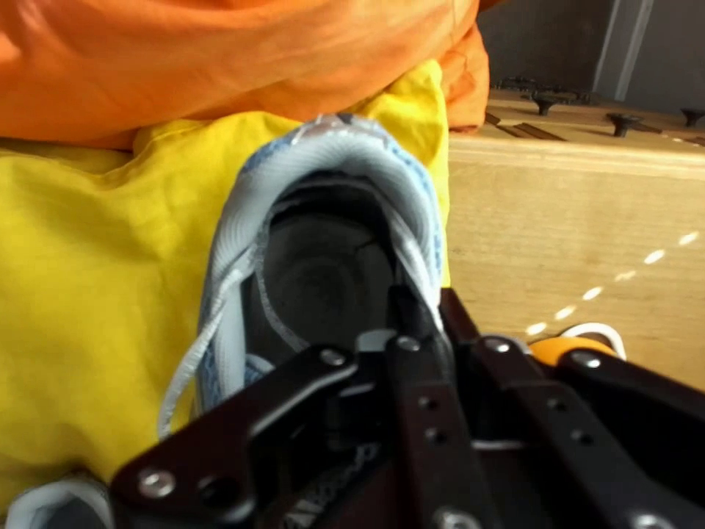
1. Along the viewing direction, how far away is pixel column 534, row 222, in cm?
41
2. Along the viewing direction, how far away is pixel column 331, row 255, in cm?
19
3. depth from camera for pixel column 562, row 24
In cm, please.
109
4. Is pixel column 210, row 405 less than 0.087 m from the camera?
Nope
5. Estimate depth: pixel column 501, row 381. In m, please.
0.11
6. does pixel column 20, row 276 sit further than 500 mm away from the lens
Nope
